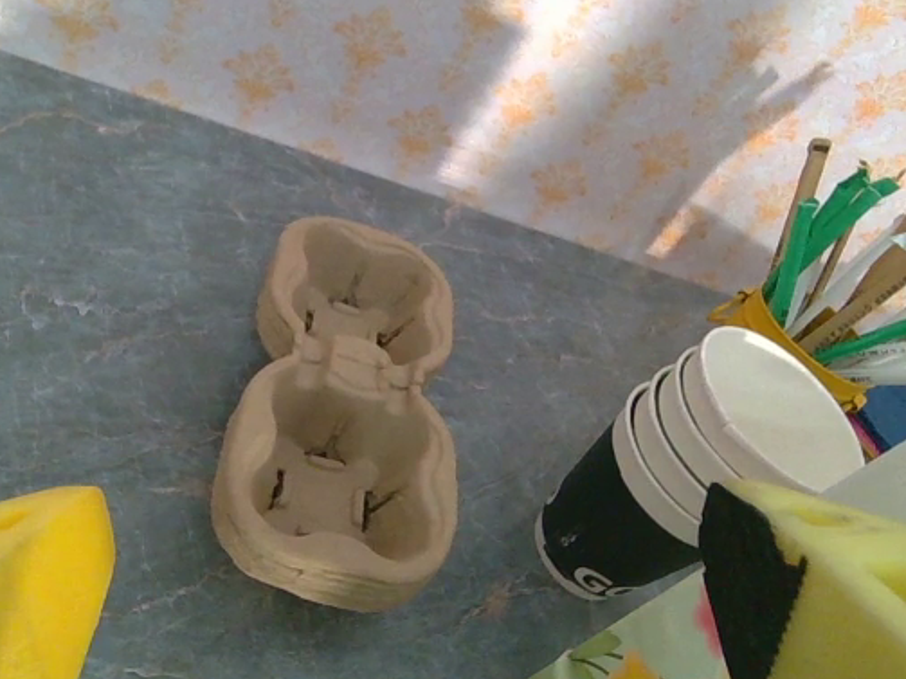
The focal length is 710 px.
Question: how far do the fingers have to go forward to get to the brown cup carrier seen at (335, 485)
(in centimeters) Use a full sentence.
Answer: In the gripper's forward direction, the gap from the tips to the brown cup carrier seen at (335, 485) measures 19.5cm.

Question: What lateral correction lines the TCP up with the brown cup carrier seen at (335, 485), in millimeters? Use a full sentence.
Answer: The left/right gap between the gripper fingers and the brown cup carrier seen at (335, 485) measures 32mm left.

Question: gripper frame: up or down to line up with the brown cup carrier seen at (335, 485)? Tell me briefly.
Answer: Go down.

